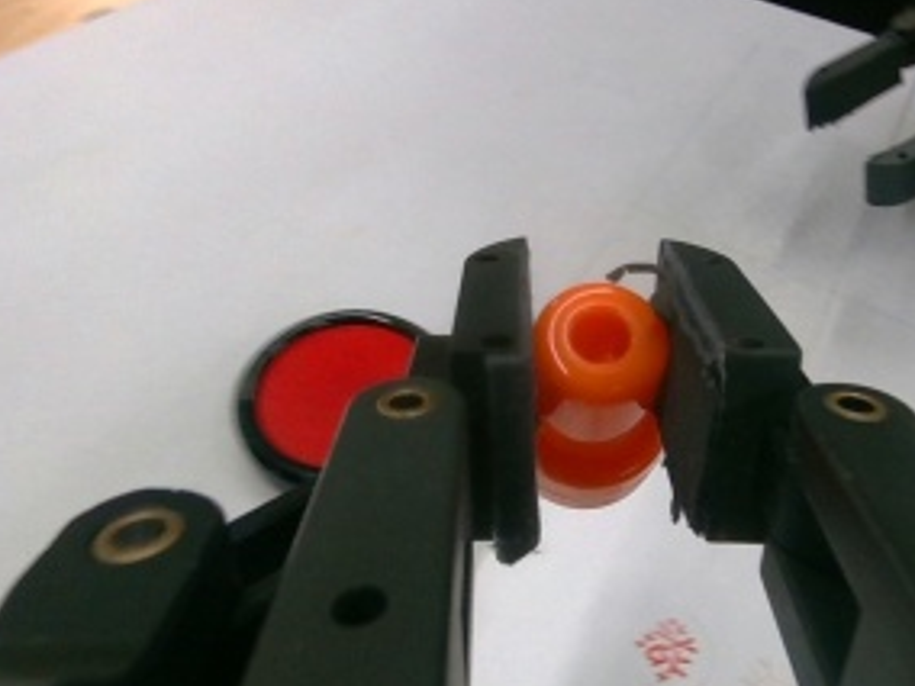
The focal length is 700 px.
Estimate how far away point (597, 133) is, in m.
0.340
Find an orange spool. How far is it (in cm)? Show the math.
Position in the image: (597, 326)
Endpoints: (602, 285), (602, 504)
Apparent size = 504 - 285 = 219 px
Physical size ≈ 3.4 cm
Depth = focal length · physical size / apparent size = 700 · 3.4 / 219 = 10.9 cm
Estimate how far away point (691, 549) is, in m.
0.211
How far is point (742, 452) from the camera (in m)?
0.085
